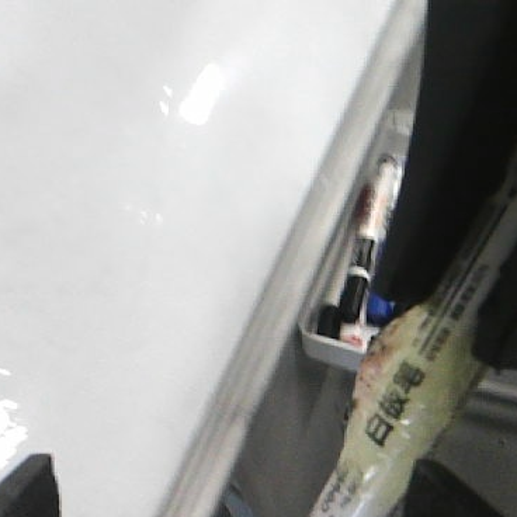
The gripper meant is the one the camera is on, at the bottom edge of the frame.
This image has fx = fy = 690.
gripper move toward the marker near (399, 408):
right: 3 cm; up: 1 cm; forward: 2 cm
